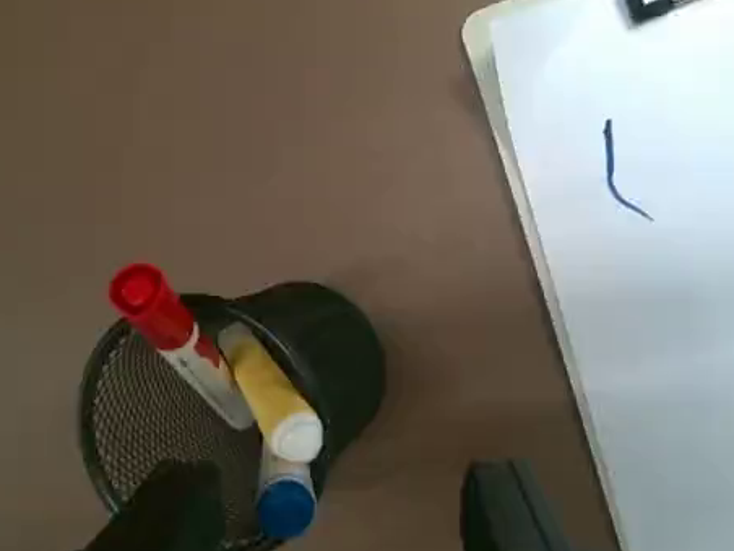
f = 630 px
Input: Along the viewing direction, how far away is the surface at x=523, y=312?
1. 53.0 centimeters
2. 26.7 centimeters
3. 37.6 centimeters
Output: 2
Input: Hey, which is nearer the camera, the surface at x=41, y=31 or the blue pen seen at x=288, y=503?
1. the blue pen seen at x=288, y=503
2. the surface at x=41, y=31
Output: 1
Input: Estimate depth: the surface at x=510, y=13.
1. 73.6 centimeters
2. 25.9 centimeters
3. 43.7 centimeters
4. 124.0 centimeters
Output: 2
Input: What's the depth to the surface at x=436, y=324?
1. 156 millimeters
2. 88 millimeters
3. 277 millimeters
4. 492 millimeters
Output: 3
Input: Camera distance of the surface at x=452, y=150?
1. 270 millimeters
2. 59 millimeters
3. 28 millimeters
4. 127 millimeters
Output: 1
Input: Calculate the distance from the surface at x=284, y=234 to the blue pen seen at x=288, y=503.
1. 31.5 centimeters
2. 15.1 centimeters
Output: 2
